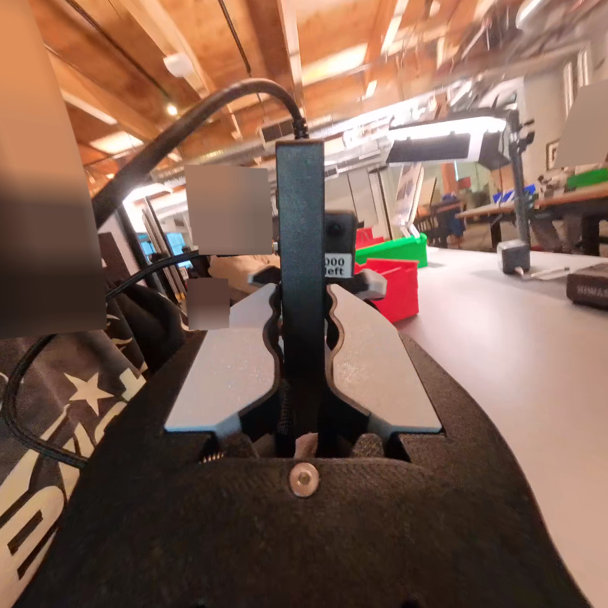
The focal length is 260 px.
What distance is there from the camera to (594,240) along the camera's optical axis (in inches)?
75.72

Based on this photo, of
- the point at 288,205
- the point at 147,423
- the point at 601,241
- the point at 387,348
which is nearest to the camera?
the point at 147,423

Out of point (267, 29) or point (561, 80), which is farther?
point (561, 80)

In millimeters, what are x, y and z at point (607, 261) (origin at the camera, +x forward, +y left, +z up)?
(494, -589, 83)

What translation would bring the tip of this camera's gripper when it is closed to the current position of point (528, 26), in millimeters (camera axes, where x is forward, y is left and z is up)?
(3060, -2823, 3475)

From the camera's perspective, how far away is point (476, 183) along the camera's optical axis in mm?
4714

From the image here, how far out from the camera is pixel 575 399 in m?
0.227

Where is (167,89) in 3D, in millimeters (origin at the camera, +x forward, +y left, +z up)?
(3623, 1932, 3042)

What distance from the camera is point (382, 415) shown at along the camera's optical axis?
0.066 metres

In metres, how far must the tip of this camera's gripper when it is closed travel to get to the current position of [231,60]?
4.721

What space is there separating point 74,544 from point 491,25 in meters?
6.151

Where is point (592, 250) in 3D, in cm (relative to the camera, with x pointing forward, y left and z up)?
(196.5, -222.6, 41.1)

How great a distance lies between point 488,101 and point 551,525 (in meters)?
6.440

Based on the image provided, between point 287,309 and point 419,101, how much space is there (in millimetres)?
5747

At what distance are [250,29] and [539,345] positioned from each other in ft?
14.324

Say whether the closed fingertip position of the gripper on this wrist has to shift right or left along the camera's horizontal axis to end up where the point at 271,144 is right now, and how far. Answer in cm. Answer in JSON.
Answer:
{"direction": "left", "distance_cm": 54.4}

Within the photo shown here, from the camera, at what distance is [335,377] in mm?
76

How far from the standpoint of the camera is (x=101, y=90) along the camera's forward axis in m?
3.330

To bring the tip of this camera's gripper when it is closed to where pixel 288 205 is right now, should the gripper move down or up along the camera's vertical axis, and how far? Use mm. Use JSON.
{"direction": "up", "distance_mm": 33}

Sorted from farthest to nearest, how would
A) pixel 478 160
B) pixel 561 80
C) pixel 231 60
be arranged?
pixel 561 80 > pixel 231 60 > pixel 478 160

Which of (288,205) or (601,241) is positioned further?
(601,241)

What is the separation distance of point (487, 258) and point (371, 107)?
4.679 metres

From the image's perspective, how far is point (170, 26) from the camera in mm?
2550

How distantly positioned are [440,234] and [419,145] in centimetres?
383.6

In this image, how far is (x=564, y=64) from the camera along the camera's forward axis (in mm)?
3999

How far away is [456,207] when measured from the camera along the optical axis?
385.6 centimetres

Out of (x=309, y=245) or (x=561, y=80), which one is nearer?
(x=309, y=245)
